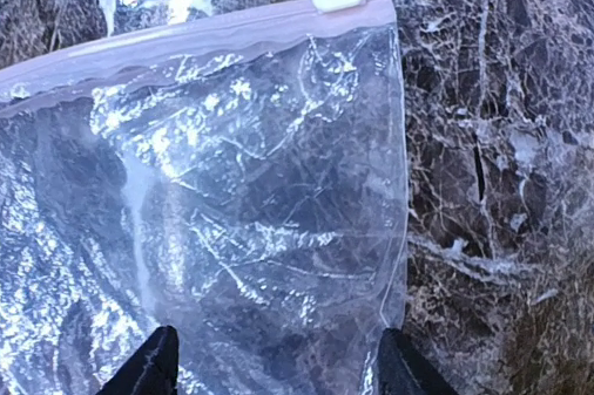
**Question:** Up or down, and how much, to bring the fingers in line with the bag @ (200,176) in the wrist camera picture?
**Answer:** 0.8 inches up

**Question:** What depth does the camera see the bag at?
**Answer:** 5.2 inches

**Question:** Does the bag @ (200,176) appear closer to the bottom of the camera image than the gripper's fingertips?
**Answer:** no

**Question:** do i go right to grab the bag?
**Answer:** no

